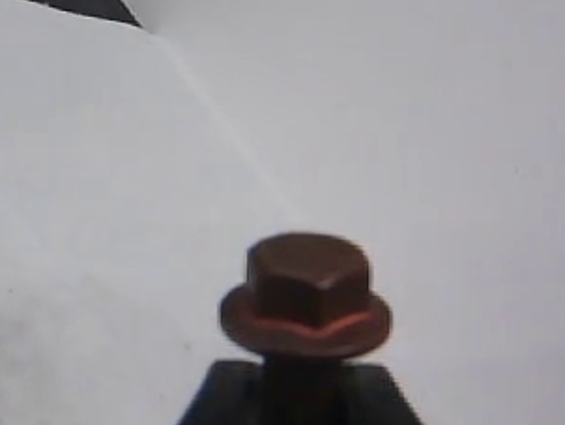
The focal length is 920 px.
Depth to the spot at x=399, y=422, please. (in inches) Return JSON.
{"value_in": 3.9}
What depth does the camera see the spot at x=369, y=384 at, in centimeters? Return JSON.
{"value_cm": 10.8}
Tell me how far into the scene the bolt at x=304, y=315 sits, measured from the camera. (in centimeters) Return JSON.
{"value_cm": 10.0}
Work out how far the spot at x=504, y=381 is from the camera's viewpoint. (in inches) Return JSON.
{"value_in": 29.7}
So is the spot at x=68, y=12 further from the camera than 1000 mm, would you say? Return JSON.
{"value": false}
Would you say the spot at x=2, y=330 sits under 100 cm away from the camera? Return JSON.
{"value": true}
